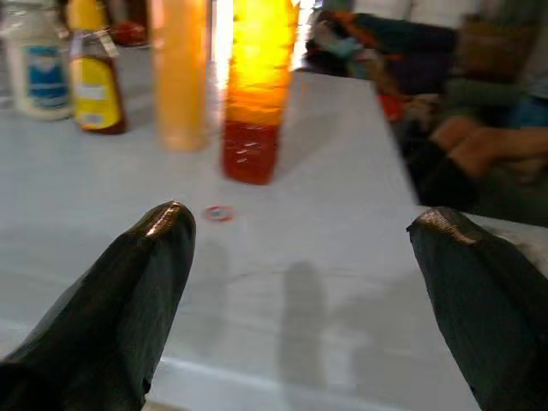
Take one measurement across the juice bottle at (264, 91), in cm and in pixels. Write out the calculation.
True size: about 5.1 cm
Opposite edges: (226, 88), (288, 93)
Size in pixels = sqrt((288 - 226)^2 + (93 - 88)^2) = 62 px
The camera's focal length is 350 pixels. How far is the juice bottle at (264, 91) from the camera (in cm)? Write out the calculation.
Depth = focal length * true size / size in pixels = 350 * 5.1 / 62 = 28.8 cm
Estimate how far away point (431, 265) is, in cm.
9.1
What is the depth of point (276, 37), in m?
0.265
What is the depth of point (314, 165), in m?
0.380
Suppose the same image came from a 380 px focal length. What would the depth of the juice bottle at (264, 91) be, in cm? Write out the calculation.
Depth = focal length * true size / size in pixels = 380 * 5.1 / 62 = 31.3 cm
